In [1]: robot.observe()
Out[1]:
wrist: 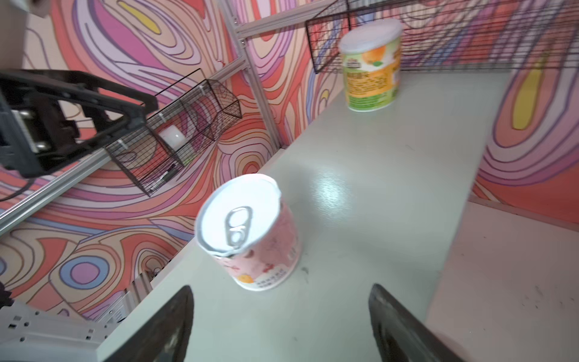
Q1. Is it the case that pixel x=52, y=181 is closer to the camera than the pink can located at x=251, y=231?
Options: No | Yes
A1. No

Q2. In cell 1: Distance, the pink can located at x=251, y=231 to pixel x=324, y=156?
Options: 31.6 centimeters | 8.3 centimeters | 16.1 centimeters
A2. 16.1 centimeters

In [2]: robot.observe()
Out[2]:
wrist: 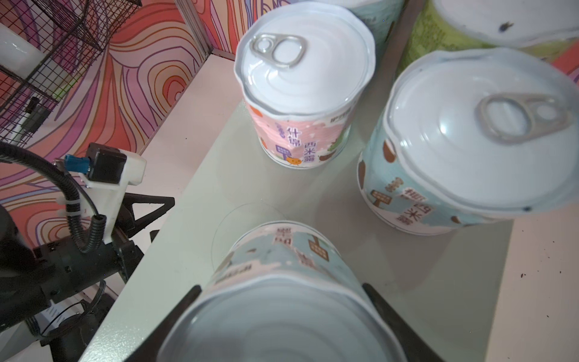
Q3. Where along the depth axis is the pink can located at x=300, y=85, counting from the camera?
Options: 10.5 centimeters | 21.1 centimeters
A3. 10.5 centimeters

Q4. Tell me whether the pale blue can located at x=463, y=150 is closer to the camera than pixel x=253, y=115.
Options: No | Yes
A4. Yes

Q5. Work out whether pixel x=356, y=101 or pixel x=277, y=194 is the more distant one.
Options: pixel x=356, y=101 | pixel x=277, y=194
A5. pixel x=277, y=194

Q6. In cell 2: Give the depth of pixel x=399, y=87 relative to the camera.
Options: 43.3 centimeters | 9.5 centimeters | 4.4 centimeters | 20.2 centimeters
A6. 9.5 centimeters

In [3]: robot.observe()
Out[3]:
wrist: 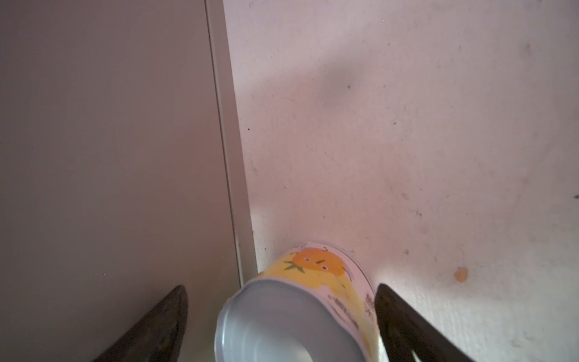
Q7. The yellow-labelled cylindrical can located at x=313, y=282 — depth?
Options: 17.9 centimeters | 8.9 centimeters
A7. 8.9 centimeters

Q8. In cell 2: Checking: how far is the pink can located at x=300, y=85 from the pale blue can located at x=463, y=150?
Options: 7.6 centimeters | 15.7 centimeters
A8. 7.6 centimeters

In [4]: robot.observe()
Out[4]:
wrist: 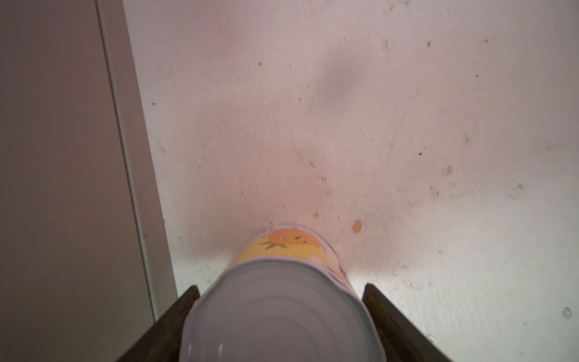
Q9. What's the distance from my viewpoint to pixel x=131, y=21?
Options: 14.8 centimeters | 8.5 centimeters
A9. 14.8 centimeters

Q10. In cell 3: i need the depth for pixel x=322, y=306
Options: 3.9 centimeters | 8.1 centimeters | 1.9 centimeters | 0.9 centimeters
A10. 8.1 centimeters

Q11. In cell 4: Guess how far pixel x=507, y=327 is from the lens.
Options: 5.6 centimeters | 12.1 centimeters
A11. 12.1 centimeters

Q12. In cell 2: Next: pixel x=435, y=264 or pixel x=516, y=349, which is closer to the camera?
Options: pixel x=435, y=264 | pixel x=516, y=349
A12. pixel x=435, y=264

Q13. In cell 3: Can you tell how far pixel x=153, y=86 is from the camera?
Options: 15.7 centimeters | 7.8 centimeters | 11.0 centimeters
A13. 11.0 centimeters

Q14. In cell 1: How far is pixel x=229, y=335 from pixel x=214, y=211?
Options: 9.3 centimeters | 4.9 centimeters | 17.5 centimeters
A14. 9.3 centimeters

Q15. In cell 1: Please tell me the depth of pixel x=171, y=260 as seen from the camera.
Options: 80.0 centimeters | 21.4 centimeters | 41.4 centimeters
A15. 80.0 centimeters

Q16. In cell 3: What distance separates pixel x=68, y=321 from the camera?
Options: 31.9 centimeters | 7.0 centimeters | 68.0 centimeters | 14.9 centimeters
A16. 7.0 centimeters

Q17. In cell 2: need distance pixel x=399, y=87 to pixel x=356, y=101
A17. 2.0 centimeters.

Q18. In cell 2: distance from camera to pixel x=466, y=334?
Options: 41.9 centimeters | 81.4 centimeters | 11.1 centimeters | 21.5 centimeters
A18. 11.1 centimeters

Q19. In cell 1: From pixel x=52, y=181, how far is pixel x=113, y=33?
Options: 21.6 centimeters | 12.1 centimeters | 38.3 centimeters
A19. 38.3 centimeters

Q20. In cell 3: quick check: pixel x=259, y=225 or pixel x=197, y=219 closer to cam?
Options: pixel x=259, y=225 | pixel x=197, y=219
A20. pixel x=197, y=219

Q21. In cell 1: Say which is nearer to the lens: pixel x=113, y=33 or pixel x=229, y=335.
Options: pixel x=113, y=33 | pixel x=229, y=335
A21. pixel x=229, y=335

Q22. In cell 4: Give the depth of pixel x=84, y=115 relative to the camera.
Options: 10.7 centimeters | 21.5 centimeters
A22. 10.7 centimeters

